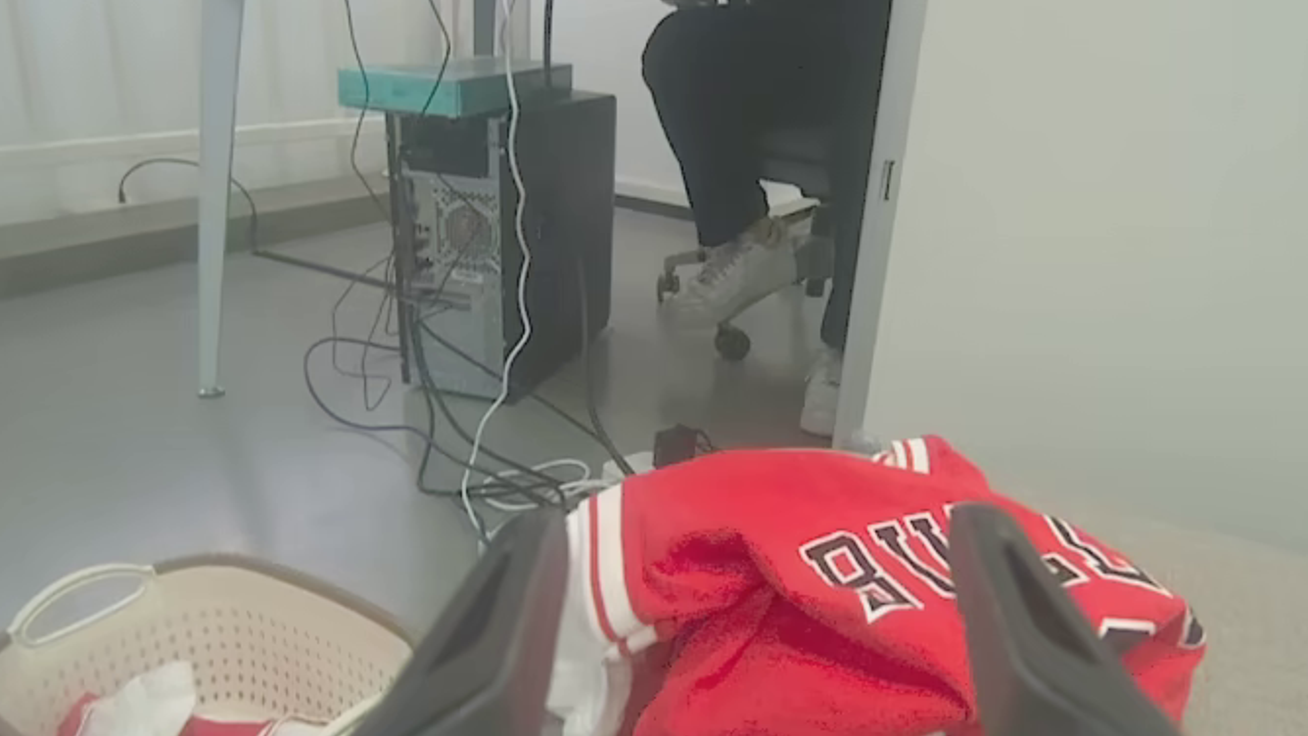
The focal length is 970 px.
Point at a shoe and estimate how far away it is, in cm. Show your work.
Pixel: (750, 263)
Endpoints: (665, 315), (791, 244)
Apparent size = √((791 − 665)² + (315 − 244)²) = 145 px
True size ≈ 29.6 cm
Depth = focal length × true size ÷ apparent size = 970 × 29.6 ÷ 145 = 198.0 cm
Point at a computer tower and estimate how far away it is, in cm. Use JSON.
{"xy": [447, 151], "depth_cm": 146.9}
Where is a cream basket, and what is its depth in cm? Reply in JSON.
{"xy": [290, 650], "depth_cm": 84.6}
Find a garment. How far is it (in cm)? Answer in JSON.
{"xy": [760, 631], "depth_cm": 30.7}
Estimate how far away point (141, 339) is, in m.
1.835
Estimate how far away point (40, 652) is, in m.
0.739
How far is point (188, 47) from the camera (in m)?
2.377
